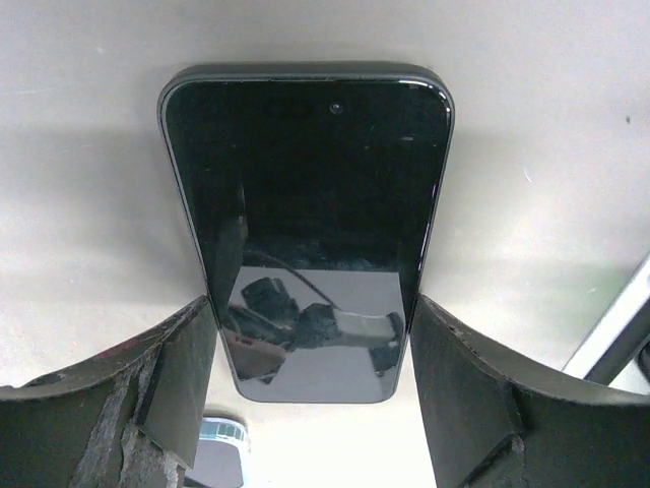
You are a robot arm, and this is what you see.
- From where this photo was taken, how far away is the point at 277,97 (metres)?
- Around 0.094 m.
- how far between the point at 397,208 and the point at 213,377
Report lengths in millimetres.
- 123 mm
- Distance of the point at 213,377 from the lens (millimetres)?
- About 183 mm.
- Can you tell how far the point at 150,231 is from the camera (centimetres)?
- Roughly 12.9 cm from the viewpoint.
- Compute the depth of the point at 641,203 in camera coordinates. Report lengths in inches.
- Close to 4.8 in.
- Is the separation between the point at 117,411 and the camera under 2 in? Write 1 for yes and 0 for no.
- 0
